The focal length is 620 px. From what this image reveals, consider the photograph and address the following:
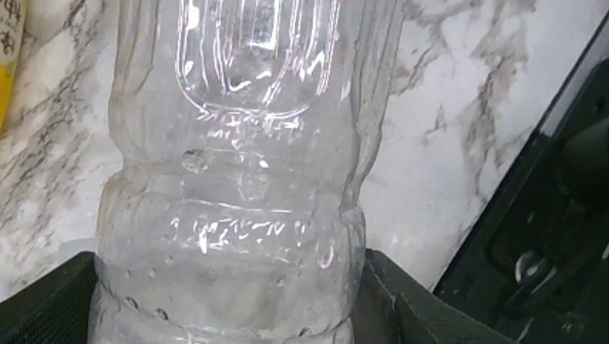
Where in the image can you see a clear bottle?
[244,122]

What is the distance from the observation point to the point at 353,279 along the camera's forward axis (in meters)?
0.136

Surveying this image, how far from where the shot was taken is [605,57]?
50.7 centimetres

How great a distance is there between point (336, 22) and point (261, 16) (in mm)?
15

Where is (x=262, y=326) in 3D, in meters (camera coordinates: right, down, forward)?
(-0.009, 0.031, 0.125)

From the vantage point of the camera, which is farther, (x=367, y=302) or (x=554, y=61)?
(x=554, y=61)

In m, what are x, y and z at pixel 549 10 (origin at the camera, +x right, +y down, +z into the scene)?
(0.194, -0.128, 0.509)

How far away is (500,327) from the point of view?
41.7 centimetres

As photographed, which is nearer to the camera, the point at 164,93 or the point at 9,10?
the point at 164,93

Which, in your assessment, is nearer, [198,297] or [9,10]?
[198,297]

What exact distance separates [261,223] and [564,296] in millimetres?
362

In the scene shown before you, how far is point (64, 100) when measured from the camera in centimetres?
39.1

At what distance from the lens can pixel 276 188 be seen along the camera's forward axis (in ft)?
0.407

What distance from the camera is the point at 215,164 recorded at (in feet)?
0.399

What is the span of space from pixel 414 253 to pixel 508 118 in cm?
13.1

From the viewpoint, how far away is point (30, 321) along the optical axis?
96 millimetres

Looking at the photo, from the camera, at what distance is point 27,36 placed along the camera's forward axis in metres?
0.396

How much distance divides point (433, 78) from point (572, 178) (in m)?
0.118
